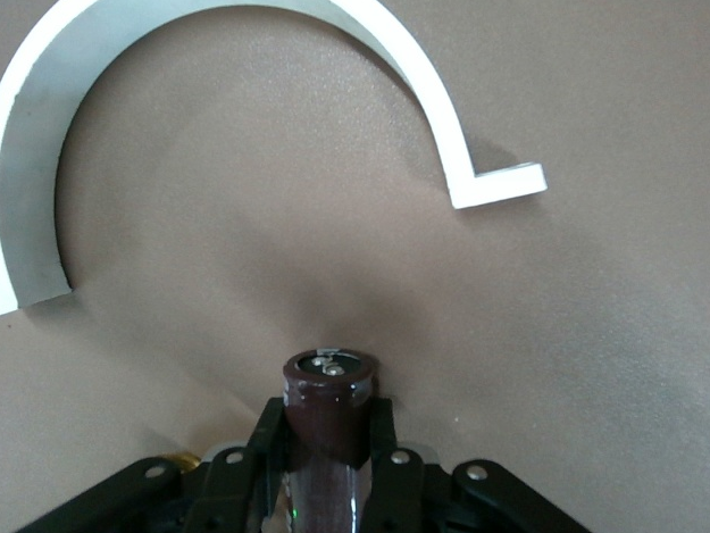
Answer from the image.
Seen from the camera, the dark brown electrolytic capacitor at pixel (330, 393) lies at a depth of 5in.
Seen from the camera, the surface at (536, 501) lies at a depth of 4in.
Seen from the camera, the surface at (39, 383) lies at a depth of 7in.
